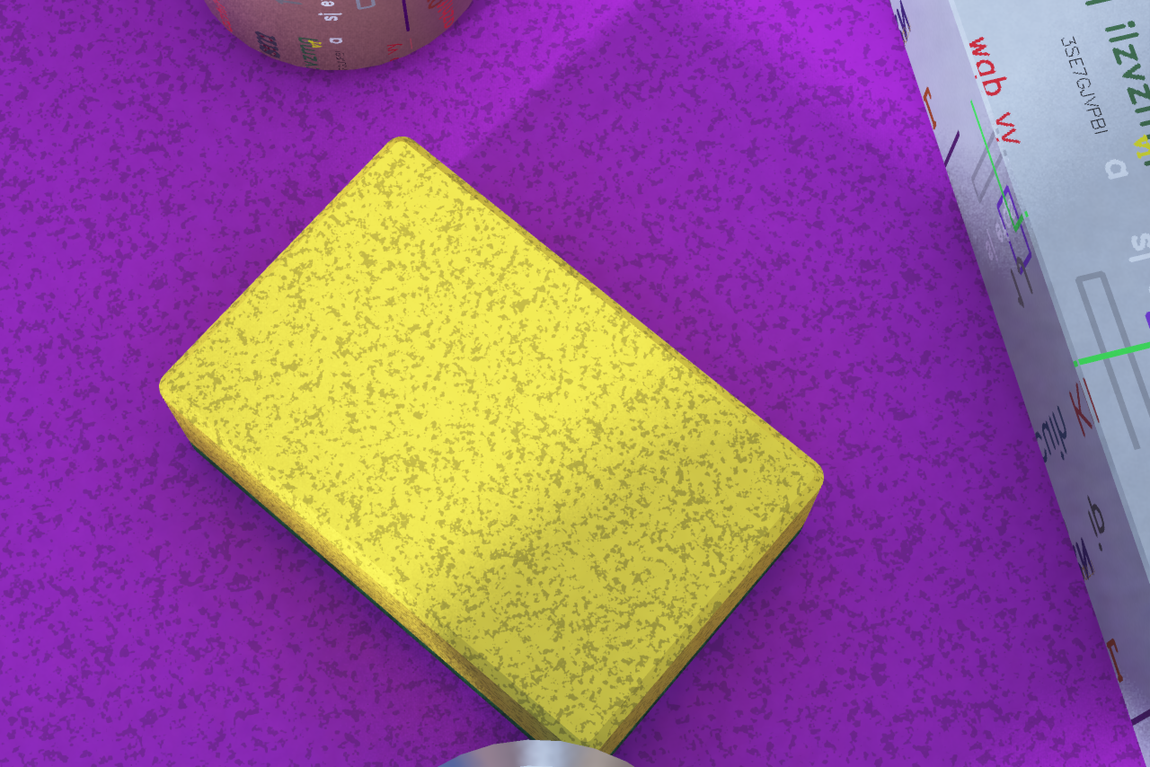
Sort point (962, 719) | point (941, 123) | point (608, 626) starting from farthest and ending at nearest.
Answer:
1. point (941, 123)
2. point (962, 719)
3. point (608, 626)

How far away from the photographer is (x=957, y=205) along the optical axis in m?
0.447

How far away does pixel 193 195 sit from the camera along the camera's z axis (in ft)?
1.464

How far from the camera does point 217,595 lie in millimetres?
420

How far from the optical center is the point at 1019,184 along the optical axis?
0.405 meters

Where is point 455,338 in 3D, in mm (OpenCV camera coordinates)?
(-23, -9, 395)

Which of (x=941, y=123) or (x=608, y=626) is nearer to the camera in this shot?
(x=608, y=626)

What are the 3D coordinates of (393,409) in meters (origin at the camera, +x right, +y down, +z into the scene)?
(-0.034, 0.005, 0.391)

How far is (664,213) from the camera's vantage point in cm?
44.6

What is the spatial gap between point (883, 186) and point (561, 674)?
5.42 inches

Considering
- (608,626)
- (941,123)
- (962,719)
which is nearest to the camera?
(608,626)

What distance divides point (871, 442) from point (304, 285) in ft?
0.399

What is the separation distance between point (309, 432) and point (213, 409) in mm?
19

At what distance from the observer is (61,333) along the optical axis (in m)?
0.437

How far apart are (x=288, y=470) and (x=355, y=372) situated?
0.023 metres

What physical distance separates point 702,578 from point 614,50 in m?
0.134

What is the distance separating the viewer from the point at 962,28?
0.416 metres

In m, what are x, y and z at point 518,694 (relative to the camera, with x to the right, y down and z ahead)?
(-0.010, 0.056, 0.376)

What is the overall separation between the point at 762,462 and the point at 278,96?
142mm

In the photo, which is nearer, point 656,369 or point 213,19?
point 656,369

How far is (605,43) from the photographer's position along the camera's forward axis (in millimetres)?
458

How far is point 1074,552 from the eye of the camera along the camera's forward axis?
1.386ft

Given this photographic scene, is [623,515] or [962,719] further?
[962,719]
